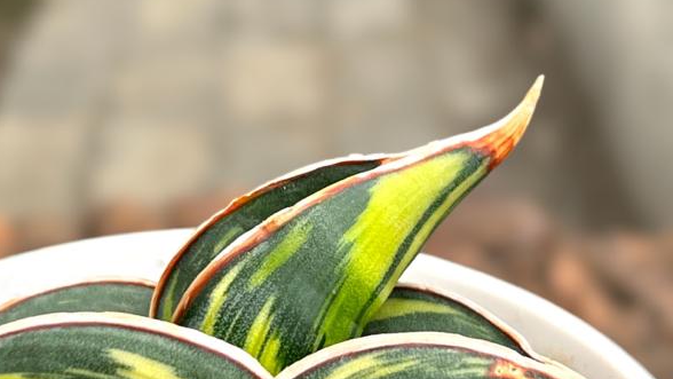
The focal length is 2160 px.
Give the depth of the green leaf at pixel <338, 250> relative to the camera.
10.7 inches
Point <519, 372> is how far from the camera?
10.3 inches
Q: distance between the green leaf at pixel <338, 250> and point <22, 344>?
1.6 inches
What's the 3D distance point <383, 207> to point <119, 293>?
1.6 inches
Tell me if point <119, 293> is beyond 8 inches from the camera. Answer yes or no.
yes
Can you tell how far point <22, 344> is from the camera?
10.4 inches
